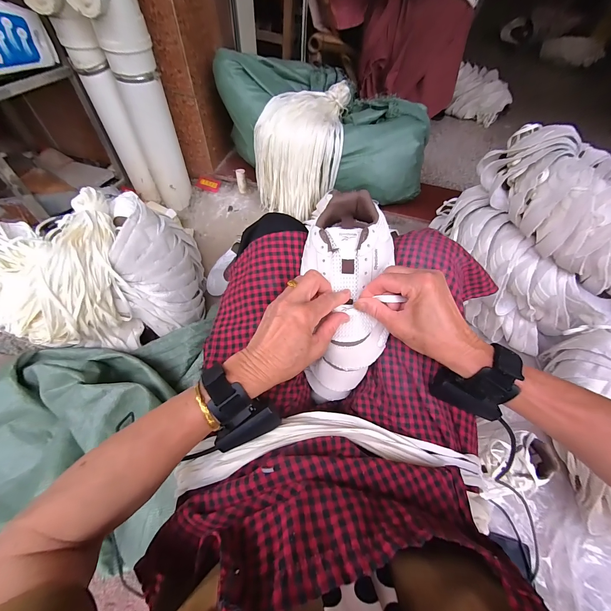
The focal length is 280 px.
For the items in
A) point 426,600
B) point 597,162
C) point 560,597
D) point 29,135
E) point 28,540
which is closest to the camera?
point 426,600

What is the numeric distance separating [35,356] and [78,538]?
620 millimetres

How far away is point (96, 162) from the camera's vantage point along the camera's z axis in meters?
1.11

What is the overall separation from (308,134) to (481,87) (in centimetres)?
106.9

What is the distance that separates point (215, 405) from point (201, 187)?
973 mm

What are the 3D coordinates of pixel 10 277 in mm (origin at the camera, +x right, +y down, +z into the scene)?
(-566, -53, 535)

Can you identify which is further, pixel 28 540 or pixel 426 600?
pixel 28 540

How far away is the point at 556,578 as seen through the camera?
22.02 inches

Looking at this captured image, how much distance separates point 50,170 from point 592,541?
1.87m

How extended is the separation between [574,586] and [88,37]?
1.58 meters

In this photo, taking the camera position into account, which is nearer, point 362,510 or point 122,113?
point 362,510

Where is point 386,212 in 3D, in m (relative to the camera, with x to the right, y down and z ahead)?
(0.272, -0.311, 0.937)

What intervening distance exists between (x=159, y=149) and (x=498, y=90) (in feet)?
4.73

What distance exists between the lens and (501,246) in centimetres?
64.4

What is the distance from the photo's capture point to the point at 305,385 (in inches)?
15.41

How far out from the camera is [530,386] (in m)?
0.26

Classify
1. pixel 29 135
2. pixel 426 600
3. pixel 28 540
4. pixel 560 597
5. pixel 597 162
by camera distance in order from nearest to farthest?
pixel 426 600
pixel 28 540
pixel 560 597
pixel 597 162
pixel 29 135

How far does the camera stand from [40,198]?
0.81m

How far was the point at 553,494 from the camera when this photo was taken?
2.034 ft

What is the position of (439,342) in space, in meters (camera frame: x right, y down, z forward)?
(0.134, 0.037, 0.280)

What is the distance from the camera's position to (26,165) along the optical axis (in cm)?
98.9

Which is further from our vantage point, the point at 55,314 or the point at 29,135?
the point at 29,135

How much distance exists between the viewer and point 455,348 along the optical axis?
276mm
